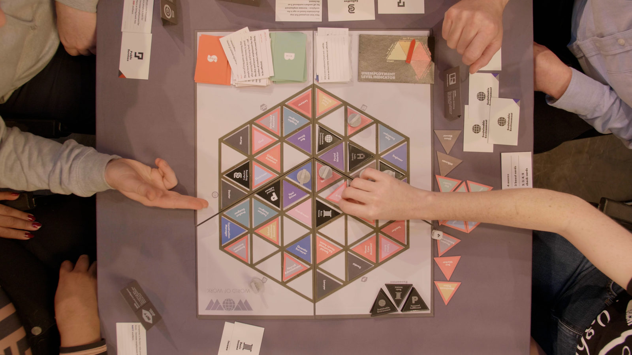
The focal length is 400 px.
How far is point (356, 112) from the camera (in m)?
0.712
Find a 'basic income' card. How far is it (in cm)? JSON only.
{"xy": [211, 62], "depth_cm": 70.8}
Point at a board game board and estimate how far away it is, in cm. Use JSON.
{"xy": [300, 195], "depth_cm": 71.2}
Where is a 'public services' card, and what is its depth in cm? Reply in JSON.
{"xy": [135, 55], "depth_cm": 70.6}
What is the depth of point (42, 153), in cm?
67.5
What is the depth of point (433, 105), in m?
0.712
